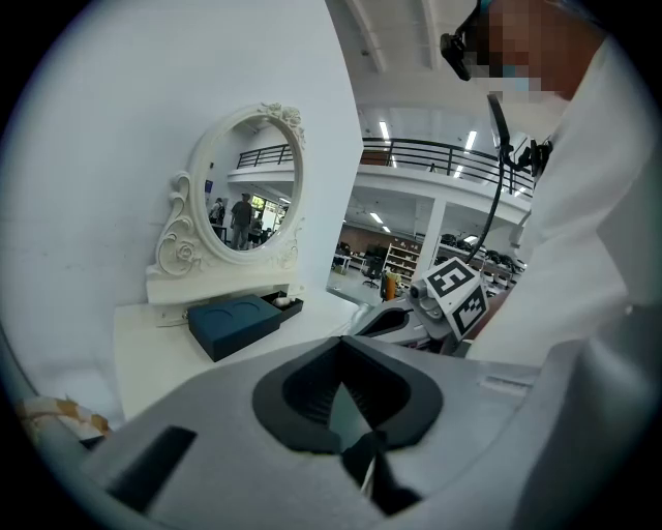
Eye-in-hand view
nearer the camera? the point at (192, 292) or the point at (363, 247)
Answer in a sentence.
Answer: Between the point at (192, 292) and the point at (363, 247), the one more in the foreground is the point at (192, 292).
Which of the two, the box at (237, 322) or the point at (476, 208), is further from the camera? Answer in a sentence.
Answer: When the box at (237, 322) and the point at (476, 208) are compared by camera distance, the farther is the point at (476, 208).
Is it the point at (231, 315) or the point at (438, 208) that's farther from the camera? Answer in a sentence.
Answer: Looking at the point at (231, 315) and the point at (438, 208), the one further back is the point at (438, 208).
